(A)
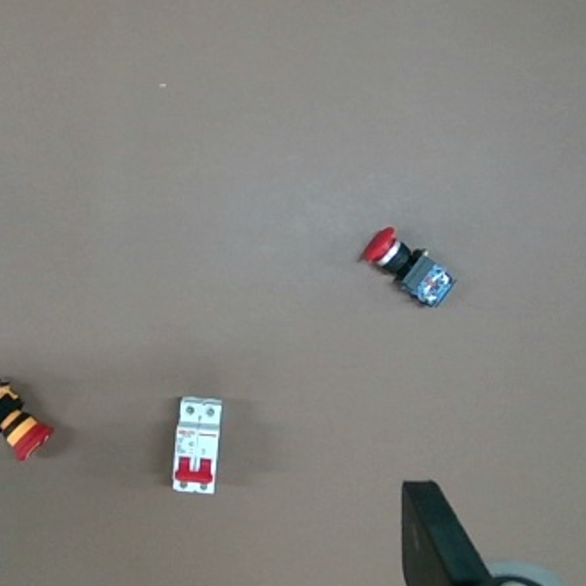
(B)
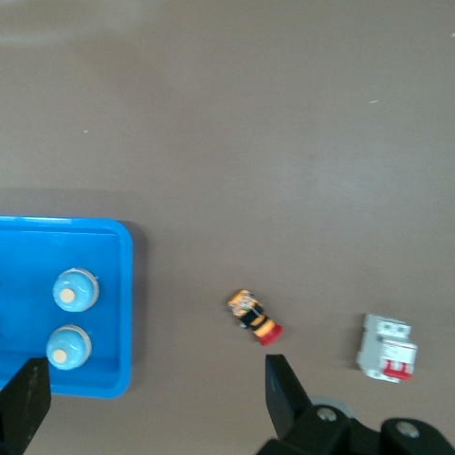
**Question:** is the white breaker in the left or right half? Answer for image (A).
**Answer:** Left

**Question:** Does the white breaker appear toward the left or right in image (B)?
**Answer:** Right

